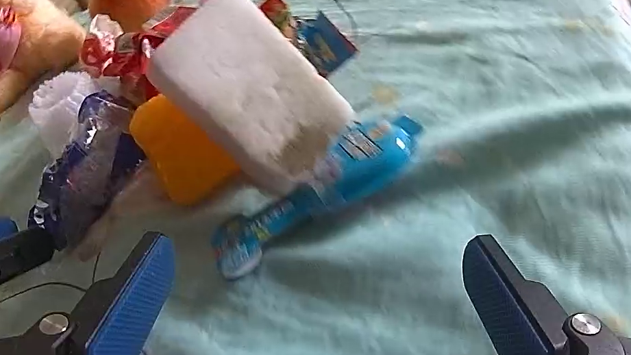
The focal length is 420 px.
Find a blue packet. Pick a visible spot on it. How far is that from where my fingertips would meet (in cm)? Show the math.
Where the fingertips would meet: pixel (318, 239), depth ≈ 12.9 cm
Blue packet: pixel (328, 181), depth ≈ 17.1 cm
Ahead = object depth − fingertip depth = 17.1 − 12.9 = 4.2 cm
Right of the fingertips ≈ 0.4 cm
Down from the fingertips ≈ -1.3 cm
Total distance = √(ahead² + right² + down²) = √(4.2² + 0.4² + (-1.3)²) = 4.4 cm
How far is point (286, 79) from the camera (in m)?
0.169
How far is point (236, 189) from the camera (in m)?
0.210
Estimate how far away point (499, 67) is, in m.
0.214
